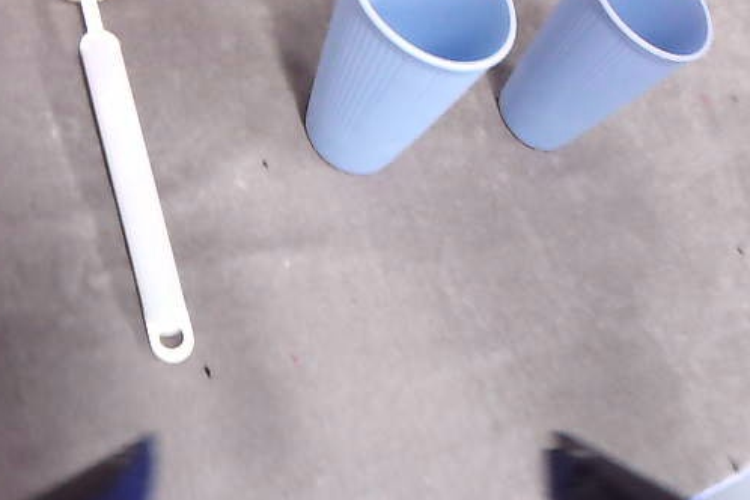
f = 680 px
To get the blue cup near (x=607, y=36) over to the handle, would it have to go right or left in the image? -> Left
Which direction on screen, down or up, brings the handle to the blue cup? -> Up
